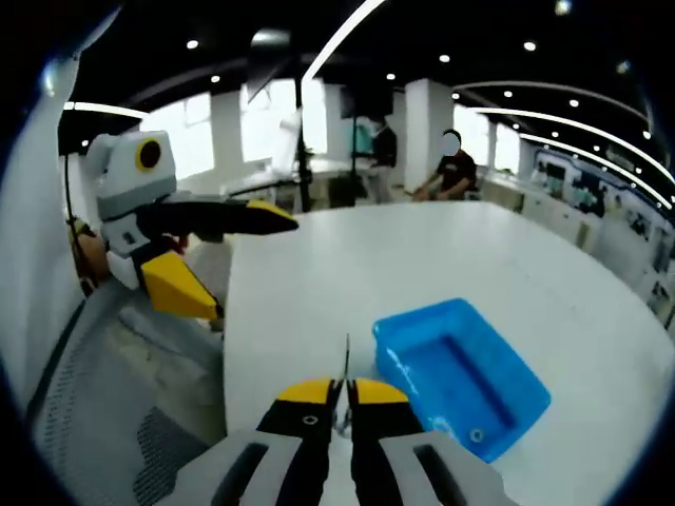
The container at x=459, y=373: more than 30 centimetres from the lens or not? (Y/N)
N
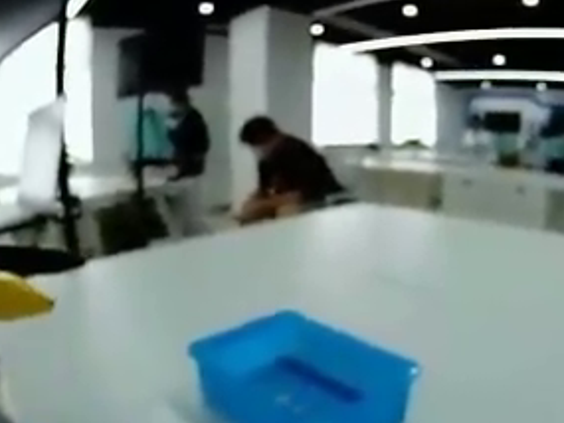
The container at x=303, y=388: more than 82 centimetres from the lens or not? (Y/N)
N
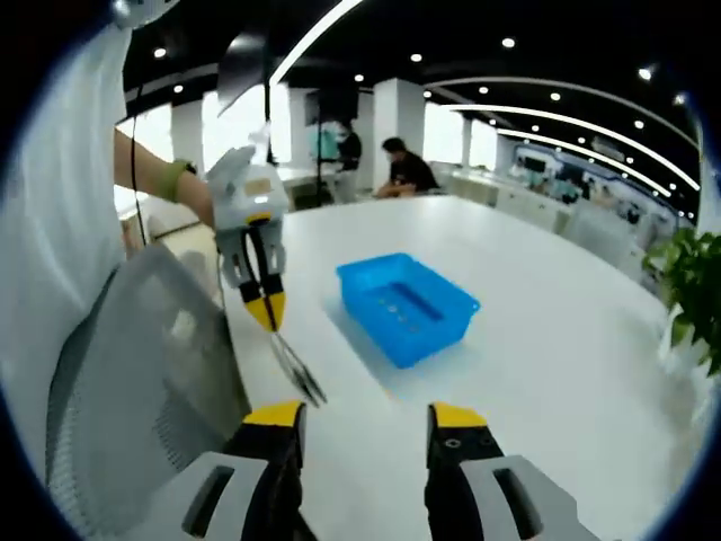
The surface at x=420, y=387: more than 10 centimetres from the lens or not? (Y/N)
Y
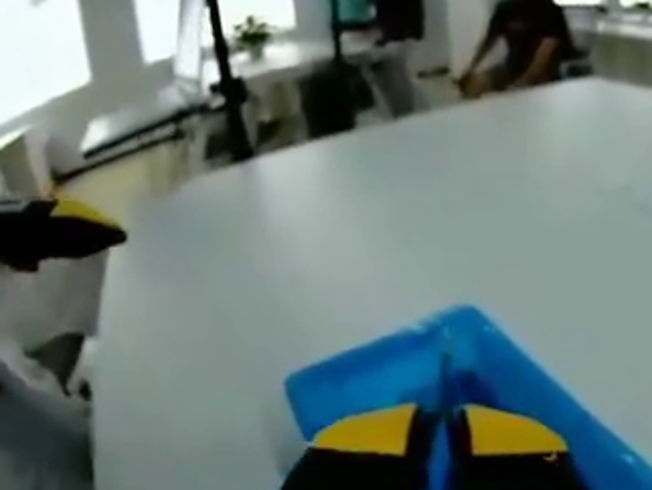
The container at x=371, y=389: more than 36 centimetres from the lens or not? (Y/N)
N
